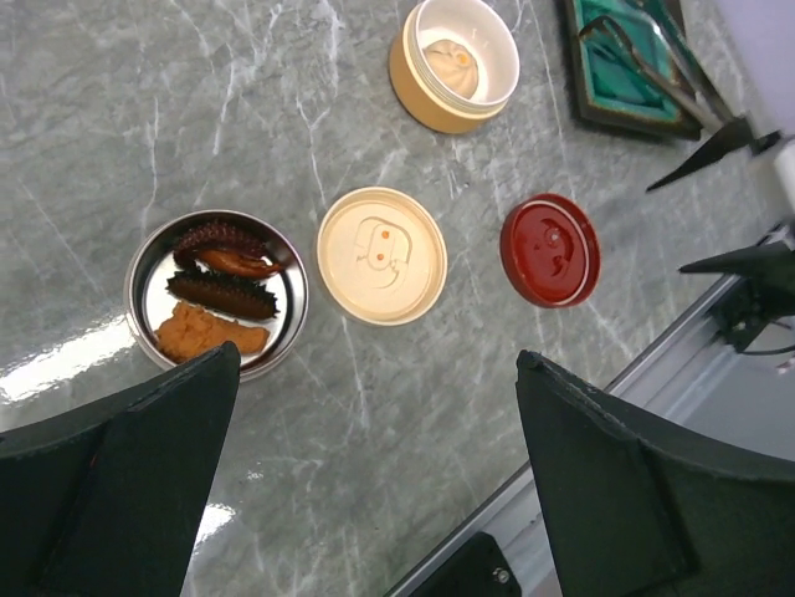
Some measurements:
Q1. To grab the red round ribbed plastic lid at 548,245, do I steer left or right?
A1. right

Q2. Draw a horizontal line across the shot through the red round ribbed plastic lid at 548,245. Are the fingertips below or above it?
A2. below

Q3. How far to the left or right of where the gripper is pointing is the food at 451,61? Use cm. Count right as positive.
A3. 5.0

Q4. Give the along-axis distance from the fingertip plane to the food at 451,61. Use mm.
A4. 354

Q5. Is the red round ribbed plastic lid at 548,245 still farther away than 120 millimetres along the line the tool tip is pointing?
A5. yes

